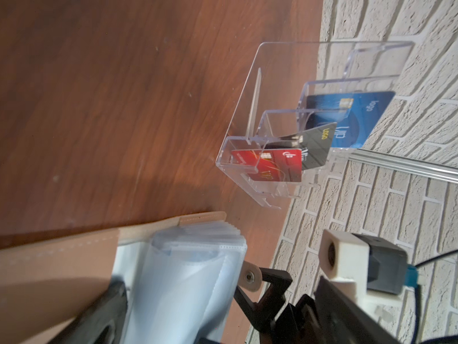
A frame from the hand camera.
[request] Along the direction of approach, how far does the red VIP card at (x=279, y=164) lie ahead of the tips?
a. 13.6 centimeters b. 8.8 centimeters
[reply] b
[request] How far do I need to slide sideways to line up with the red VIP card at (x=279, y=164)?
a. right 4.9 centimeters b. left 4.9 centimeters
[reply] a
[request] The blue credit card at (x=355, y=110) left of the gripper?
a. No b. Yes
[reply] a
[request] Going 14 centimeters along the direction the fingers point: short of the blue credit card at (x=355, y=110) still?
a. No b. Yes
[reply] a
